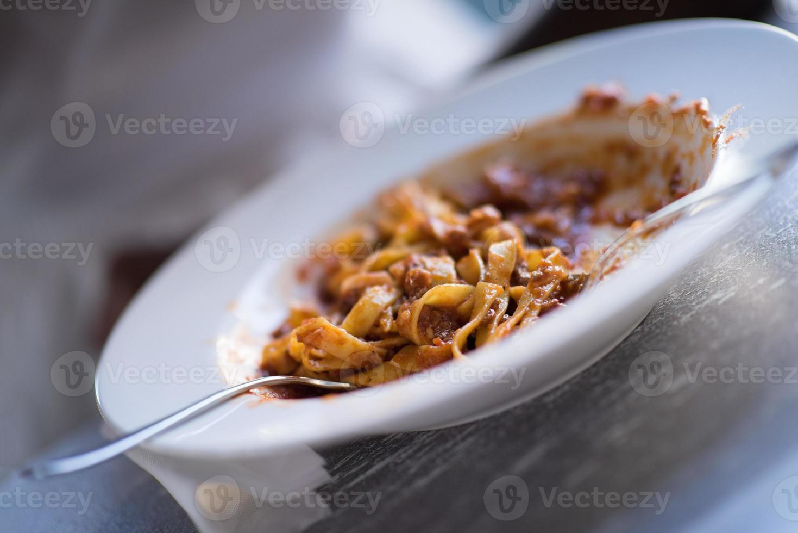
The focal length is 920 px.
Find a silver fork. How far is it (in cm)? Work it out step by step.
Pixel: (165, 426)
Opposite edges: (19, 474), (354, 385)
Apparent span = √((354 − 19)² + (474 − 385)²) = 347 px
True span ≈ 11.2 cm
Distance from the camera = focal length × true span ÷ apparent span = 920 × 11.2 ÷ 347 = 29.7 cm
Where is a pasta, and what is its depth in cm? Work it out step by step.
Pixel: (429, 283)
Opposite edges: (262, 364), (597, 189)
Apparent span = √((597 − 262)² + (364 − 189)²) = 378 px
True span ≈ 14.9 cm
Distance from the camera = focal length × true span ÷ apparent span = 920 × 14.9 ÷ 378 = 36.3 cm
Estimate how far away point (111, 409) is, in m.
0.331
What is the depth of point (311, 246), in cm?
44.8
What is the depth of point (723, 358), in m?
0.295
